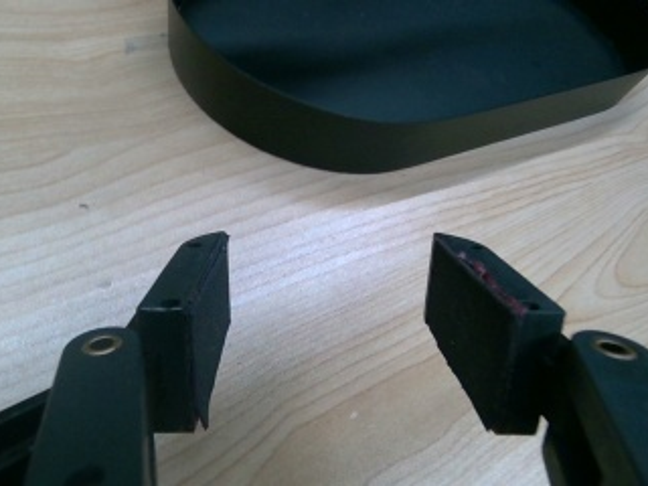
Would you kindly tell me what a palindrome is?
A palindrome is a word or phrase that reads the same forwards and backwards, such as "level".
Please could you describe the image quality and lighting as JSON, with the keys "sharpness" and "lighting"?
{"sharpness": "slightly soft and a little grainy", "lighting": "diffuse light with a pale sheen on the wooden surface"}
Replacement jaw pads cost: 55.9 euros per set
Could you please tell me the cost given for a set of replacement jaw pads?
55.9 euros per set
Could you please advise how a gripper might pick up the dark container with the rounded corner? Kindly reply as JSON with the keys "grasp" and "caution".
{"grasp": "pinch the thin side wall with one jaw inside and one outside", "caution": "lift slowly and keep it level, using a gentle grip so the wall does not bend"}
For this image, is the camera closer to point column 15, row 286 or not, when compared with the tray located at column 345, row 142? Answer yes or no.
yes
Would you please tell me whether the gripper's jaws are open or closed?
The gripper's jaws are open.
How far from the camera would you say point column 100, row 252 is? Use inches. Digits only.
5.3
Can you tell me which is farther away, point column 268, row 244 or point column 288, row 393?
point column 268, row 244
